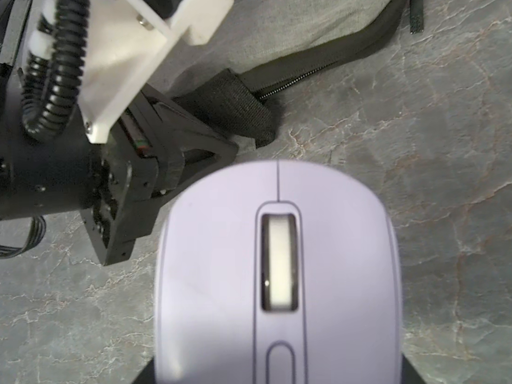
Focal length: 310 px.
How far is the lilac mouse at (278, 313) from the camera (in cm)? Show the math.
Real span ≈ 5.4 cm
Opposite edges: (155, 313), (401, 313)
Span in pixels = 401 - 155 = 246 px
Distance from the camera = focal length * real span / span in pixels = 310 * 5.4 / 246 = 6.8 cm
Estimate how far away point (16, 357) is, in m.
0.315
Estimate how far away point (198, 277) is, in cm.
6.8
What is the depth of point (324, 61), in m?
0.193
